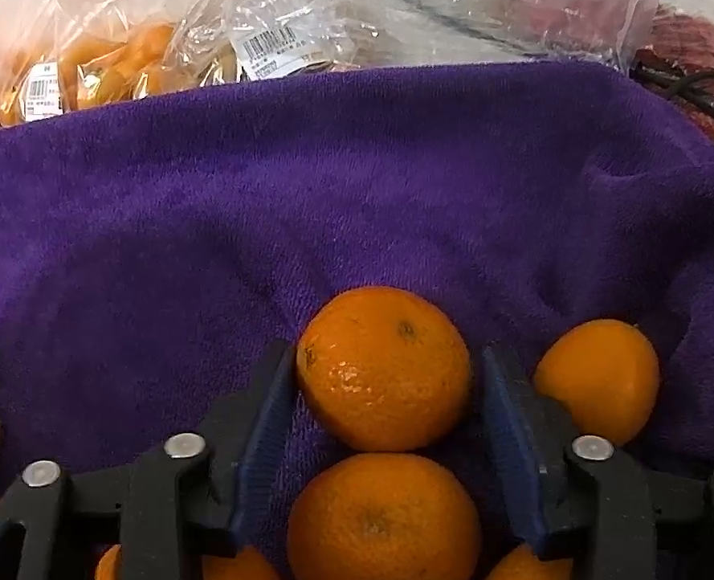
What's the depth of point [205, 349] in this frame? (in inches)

The depth is 6 in.

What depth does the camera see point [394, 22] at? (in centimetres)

I'd estimate 19 cm.

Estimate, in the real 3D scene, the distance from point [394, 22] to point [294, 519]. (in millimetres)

The distance is about 187 mm.

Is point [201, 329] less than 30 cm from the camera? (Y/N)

Y

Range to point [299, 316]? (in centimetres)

Estimated at 15 cm.

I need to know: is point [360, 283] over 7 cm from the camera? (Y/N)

Y

